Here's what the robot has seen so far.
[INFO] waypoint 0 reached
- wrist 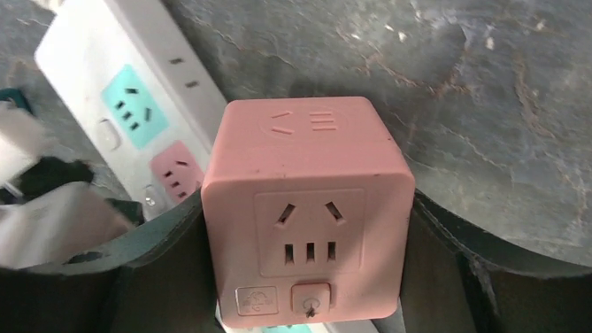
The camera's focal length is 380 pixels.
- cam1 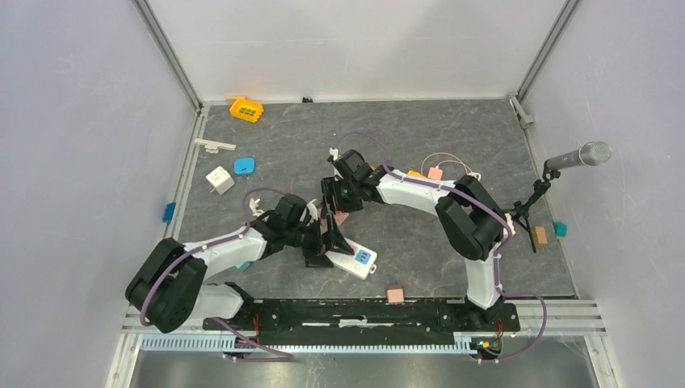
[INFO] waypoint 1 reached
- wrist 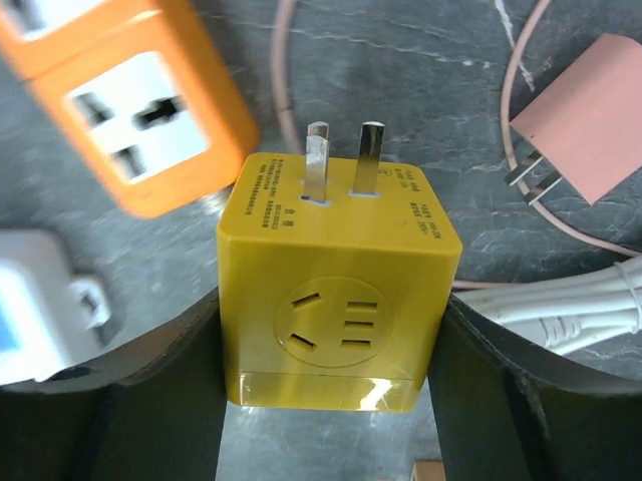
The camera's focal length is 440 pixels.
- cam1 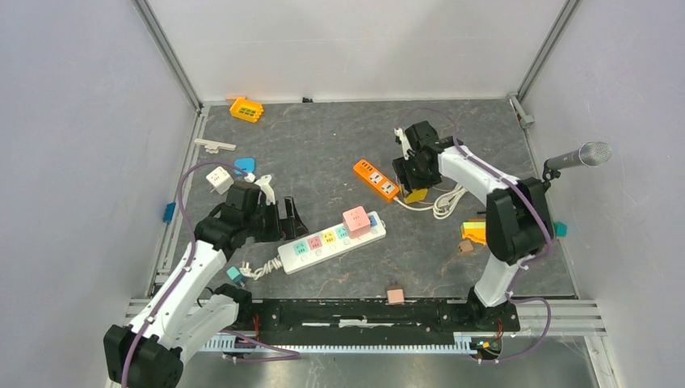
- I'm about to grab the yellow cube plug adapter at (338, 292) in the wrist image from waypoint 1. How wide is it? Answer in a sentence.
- I'd say 2.3 inches.
